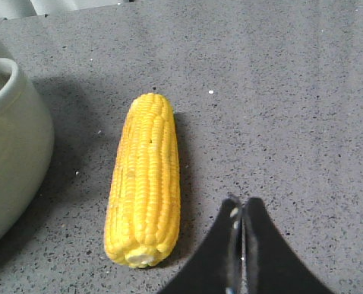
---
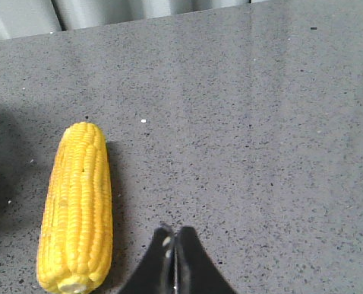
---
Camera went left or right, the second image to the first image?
left
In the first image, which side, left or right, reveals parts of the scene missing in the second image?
left
